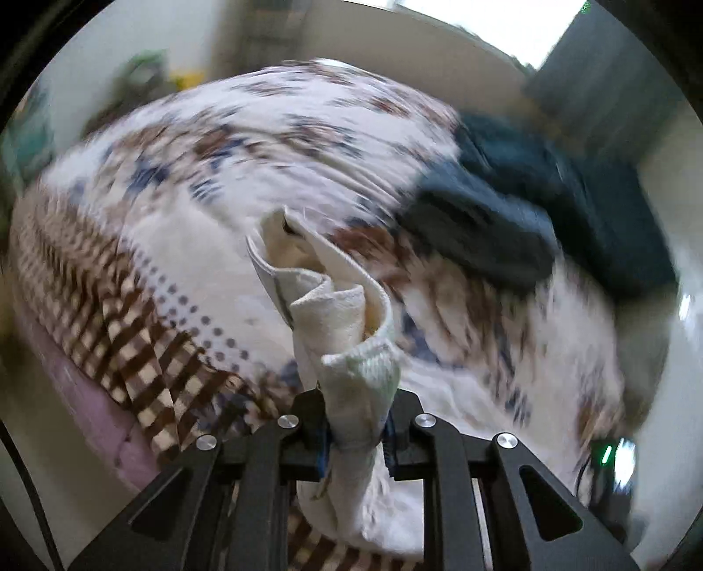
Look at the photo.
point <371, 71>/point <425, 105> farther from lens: Point <371, 71>.
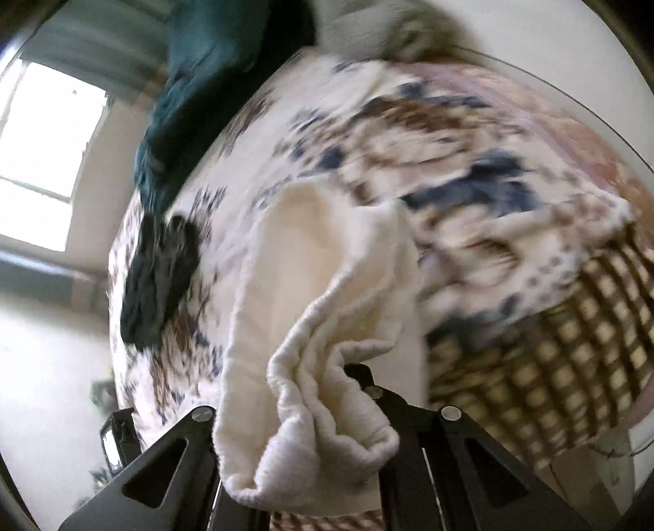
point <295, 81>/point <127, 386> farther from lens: Point <127, 386>.
